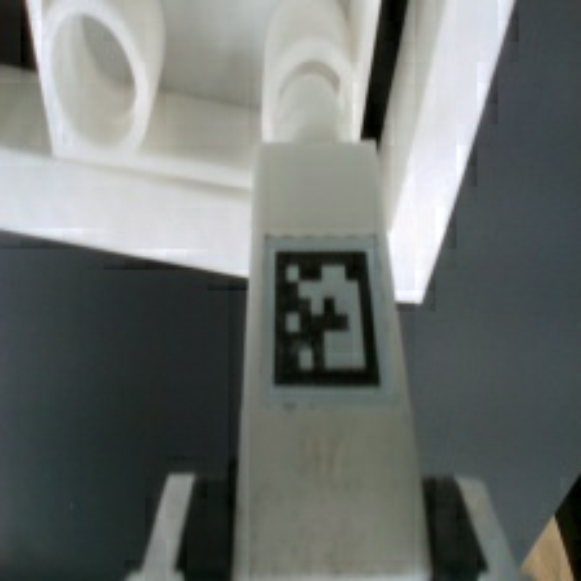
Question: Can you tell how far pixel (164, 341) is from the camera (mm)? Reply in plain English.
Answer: Relative to the camera, pixel (164, 341) sits at a depth of 212mm.

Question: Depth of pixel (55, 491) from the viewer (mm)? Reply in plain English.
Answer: Pixel (55, 491) lies at roughly 260mm from the camera.

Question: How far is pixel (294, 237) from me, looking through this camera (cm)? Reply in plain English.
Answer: In this image, the depth of pixel (294, 237) is roughly 8.4cm.

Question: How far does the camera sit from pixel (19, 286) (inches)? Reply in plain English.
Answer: The z-distance from the camera to pixel (19, 286) is 7.7in.

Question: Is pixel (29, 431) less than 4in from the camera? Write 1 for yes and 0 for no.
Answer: 0

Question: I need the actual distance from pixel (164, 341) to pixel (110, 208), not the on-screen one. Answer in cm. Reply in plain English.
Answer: In the real scene, pixel (164, 341) and pixel (110, 208) are separated by 7.3cm, point to point.

